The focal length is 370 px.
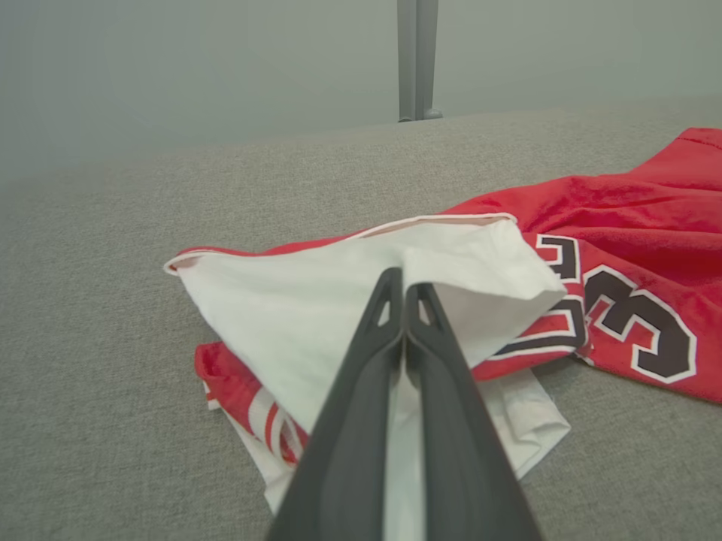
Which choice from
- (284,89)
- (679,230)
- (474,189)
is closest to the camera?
(679,230)

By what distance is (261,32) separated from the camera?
22.42 inches

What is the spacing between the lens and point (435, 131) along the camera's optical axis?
1.211 feet

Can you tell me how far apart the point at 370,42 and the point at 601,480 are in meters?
0.657

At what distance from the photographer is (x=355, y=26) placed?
0.579 meters

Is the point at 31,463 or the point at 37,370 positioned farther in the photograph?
the point at 37,370

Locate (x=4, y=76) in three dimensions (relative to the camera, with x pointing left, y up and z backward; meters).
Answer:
(0.537, 0.292, -0.558)

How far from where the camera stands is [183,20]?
544 mm

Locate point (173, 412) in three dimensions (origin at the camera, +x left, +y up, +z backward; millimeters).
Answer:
(88, -67, -181)

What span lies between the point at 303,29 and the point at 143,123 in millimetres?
314

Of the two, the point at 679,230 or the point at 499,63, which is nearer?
the point at 679,230

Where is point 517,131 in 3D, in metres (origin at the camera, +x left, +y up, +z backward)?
(-0.160, 0.143, -0.359)

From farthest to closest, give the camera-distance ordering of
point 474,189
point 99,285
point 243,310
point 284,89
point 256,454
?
1. point 284,89
2. point 474,189
3. point 99,285
4. point 256,454
5. point 243,310

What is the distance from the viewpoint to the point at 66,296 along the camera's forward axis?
0.240 meters

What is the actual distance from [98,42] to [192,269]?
0.598 m

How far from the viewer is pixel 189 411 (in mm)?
182

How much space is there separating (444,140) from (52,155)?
685 millimetres

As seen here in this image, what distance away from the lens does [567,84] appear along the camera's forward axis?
70.1 cm

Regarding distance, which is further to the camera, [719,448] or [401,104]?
[401,104]

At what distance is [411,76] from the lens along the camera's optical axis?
0.648m

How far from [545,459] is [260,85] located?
0.661m

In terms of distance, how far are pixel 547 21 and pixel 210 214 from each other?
0.690m

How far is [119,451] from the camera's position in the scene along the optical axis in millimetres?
173
